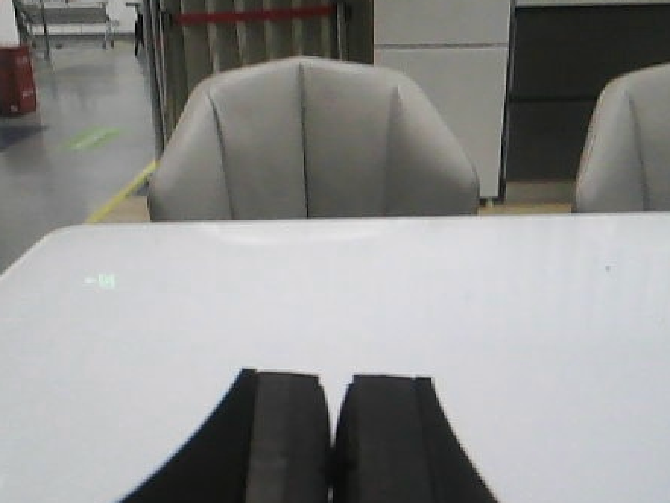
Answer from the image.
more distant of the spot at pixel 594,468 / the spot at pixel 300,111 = the spot at pixel 300,111
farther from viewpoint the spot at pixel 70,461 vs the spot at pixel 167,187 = the spot at pixel 167,187
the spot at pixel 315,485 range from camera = 88mm
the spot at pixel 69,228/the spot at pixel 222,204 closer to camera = the spot at pixel 69,228
